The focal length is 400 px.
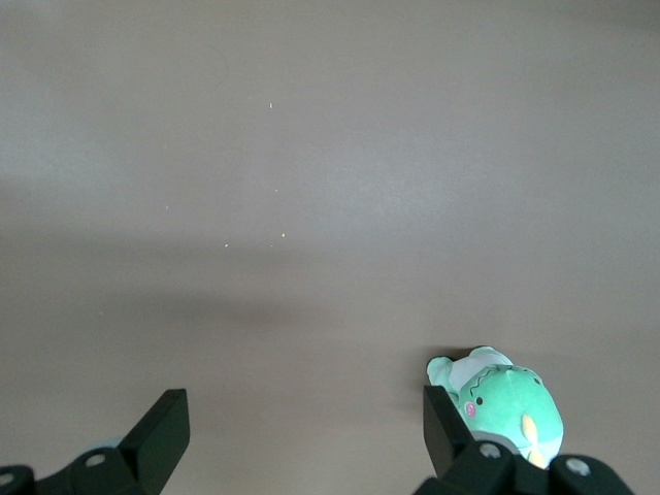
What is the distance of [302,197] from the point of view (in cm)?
55.8

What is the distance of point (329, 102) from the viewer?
0.546 m

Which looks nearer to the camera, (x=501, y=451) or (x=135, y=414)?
(x=501, y=451)

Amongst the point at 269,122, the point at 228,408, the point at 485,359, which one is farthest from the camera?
the point at 228,408

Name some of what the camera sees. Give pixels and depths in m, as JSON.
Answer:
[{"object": "green dinosaur plush", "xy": [505, 403], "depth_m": 0.411}]

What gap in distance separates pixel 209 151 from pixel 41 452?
1.665 ft

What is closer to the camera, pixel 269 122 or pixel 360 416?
pixel 269 122

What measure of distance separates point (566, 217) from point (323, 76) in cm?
39.6

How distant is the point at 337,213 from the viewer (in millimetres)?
562

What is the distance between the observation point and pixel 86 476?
97mm

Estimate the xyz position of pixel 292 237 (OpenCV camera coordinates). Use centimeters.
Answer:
(-5.6, -1.6, 56.4)

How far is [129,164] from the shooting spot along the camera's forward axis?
549 mm

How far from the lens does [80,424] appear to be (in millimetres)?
581

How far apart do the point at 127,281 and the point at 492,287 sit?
0.523m

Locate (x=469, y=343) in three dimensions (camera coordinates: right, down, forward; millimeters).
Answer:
(201, 139, 582)

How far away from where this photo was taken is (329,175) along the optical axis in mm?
556

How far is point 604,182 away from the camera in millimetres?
562

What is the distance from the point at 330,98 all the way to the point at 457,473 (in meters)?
0.520
